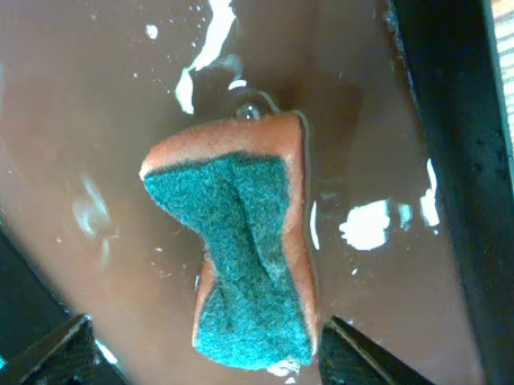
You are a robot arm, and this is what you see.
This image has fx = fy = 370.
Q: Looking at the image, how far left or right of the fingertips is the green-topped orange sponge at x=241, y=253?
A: Right 11 millimeters
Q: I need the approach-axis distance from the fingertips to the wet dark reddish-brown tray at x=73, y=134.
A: 68 millimeters
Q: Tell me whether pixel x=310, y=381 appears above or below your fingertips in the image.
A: Below
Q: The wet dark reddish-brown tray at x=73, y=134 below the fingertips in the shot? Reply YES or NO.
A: NO
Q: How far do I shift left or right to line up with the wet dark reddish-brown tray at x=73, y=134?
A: Left 51 millimeters
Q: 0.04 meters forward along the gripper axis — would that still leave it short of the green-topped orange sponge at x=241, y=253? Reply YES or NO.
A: NO
